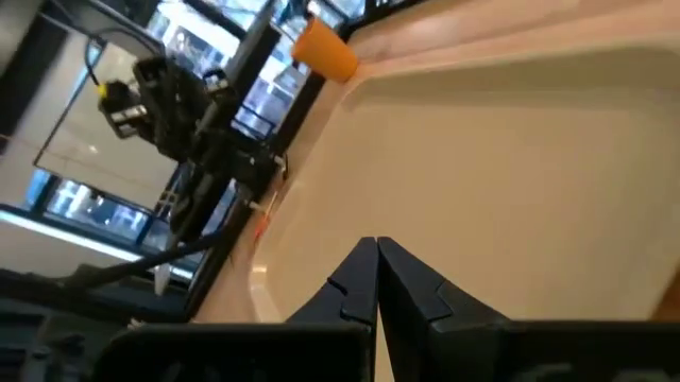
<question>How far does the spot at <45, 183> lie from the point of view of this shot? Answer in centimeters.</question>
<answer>Around 289.9 centimeters.</answer>
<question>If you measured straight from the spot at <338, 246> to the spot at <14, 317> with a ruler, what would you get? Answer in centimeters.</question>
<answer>Around 287.4 centimeters.</answer>
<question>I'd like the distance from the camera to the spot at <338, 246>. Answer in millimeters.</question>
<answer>Around 385 millimeters.</answer>
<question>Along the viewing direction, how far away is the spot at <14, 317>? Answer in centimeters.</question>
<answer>Around 218.6 centimeters.</answer>
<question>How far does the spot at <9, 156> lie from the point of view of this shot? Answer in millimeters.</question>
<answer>Around 2732 millimeters.</answer>
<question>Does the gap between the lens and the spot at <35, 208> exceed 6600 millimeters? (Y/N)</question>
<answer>N.</answer>
